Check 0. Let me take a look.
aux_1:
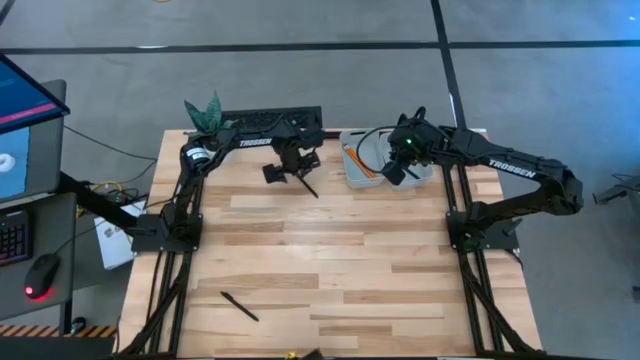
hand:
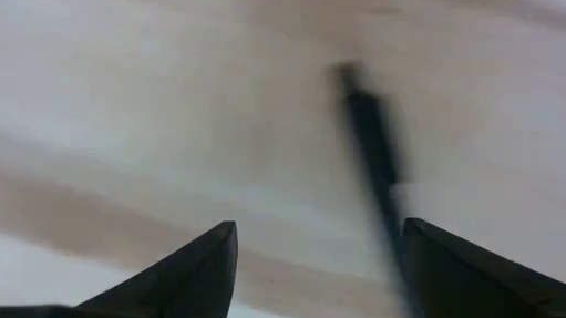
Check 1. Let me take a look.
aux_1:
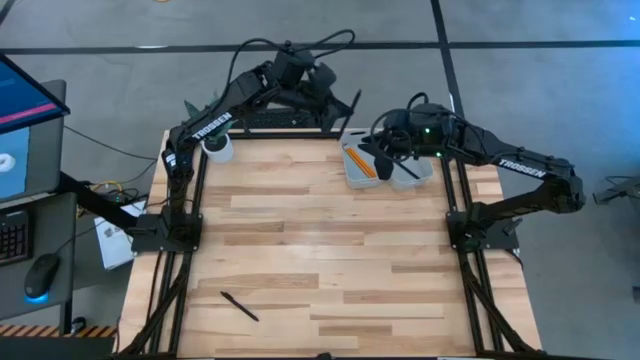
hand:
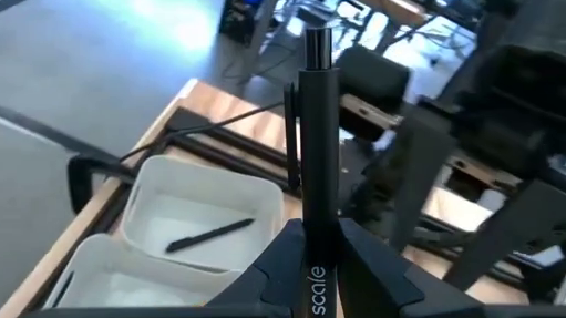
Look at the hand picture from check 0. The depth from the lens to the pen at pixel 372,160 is 0.11 m.
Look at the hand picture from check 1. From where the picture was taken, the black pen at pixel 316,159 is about 0.09 m away.
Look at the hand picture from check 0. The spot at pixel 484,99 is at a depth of 0.11 m.
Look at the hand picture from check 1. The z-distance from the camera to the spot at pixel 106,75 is 1.80 m.
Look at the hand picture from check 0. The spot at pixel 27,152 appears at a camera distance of 0.12 m.
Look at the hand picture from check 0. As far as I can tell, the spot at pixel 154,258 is 0.13 m from the camera.
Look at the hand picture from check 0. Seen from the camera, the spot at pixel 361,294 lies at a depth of 0.14 m.
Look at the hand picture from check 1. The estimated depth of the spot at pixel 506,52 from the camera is 0.15 m.
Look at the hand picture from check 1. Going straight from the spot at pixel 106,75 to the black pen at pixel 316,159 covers 1.97 m.
